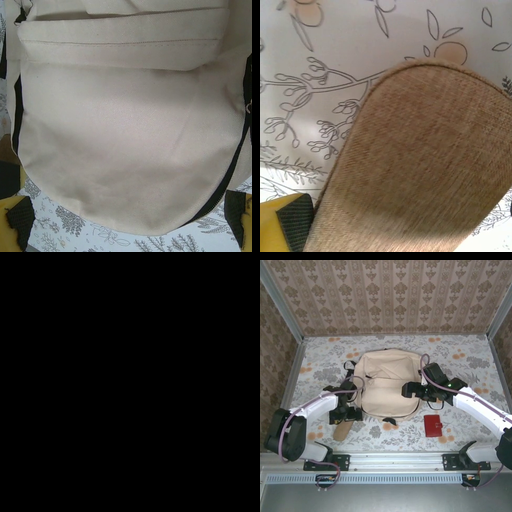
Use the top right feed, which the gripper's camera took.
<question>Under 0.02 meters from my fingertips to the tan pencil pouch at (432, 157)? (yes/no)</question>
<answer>No</answer>
